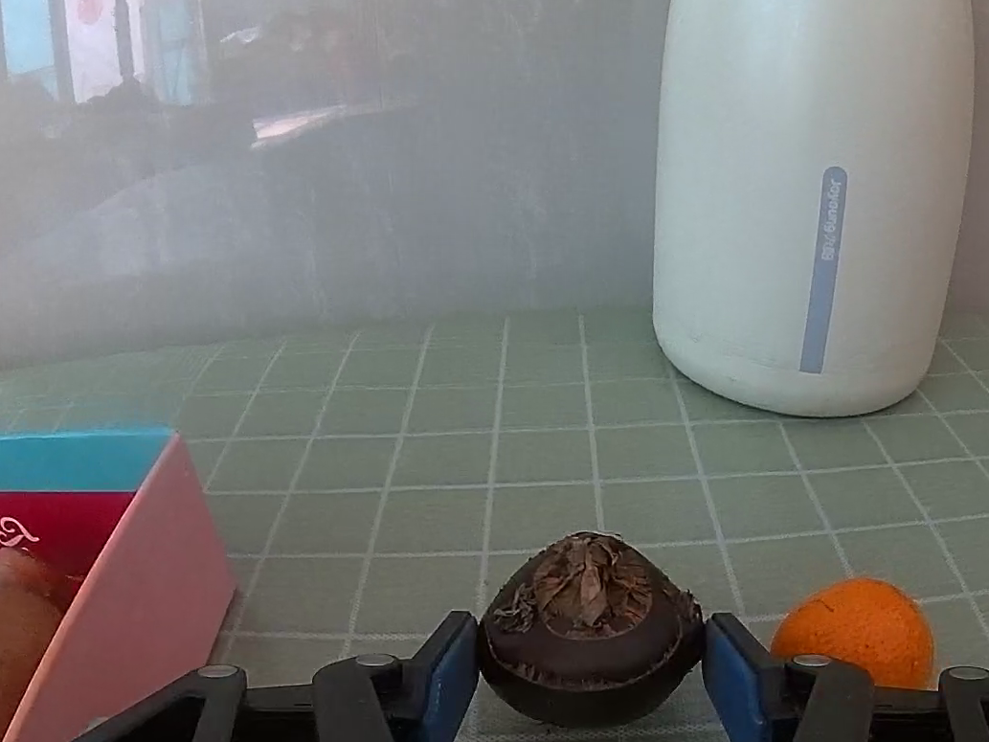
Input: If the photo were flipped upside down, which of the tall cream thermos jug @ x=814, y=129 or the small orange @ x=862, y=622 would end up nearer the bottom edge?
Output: the tall cream thermos jug
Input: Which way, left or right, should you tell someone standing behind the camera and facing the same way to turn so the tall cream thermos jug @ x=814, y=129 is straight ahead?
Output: right
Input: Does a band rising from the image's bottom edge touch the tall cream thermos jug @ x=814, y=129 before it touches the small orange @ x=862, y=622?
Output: no
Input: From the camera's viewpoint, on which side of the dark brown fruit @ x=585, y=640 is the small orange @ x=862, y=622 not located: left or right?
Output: left
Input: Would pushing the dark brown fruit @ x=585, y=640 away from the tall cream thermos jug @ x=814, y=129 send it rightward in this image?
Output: no
